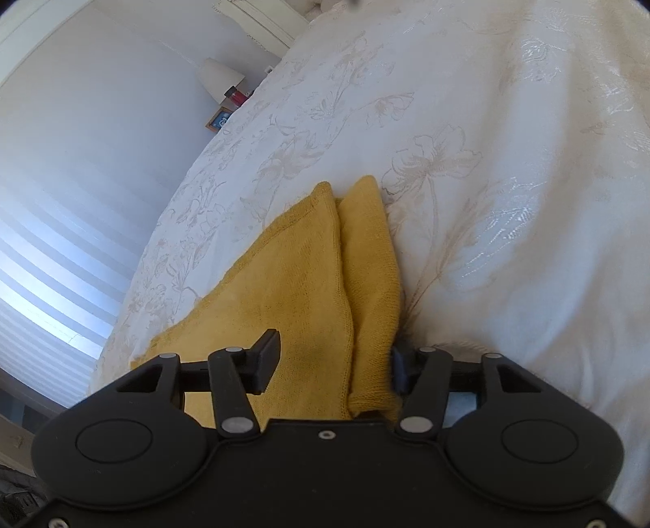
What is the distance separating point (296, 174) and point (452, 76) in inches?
6.62

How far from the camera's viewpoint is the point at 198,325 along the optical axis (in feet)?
0.886

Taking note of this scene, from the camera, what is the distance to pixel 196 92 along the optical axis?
146.0 centimetres

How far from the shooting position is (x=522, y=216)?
0.363 feet

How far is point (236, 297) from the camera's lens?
24.0 cm

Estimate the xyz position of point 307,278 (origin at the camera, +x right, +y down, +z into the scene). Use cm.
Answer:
(-1.3, 0.7, 18.5)

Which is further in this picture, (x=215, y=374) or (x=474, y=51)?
(x=474, y=51)

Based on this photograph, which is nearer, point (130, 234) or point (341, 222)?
point (341, 222)

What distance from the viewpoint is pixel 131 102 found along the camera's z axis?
1230 millimetres

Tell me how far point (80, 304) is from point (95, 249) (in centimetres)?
29.1

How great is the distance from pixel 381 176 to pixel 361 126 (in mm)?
76

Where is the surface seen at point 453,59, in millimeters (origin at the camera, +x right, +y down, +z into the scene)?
(102, -169, 189)

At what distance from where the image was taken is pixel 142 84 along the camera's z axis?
1250 mm

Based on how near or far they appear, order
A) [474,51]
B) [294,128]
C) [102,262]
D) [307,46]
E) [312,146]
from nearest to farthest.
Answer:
[474,51] < [312,146] < [294,128] < [307,46] < [102,262]

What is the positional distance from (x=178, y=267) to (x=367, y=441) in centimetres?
45.9

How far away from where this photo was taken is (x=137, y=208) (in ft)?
4.329

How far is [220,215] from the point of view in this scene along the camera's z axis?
37.7cm

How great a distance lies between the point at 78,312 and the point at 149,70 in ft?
4.598

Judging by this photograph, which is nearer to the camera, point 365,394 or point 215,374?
point 215,374

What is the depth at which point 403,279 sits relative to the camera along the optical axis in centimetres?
14.7

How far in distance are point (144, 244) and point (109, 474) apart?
5.270 feet

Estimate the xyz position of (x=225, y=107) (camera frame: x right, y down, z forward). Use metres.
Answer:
(-0.589, -0.904, 1.482)

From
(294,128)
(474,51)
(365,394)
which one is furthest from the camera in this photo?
(294,128)
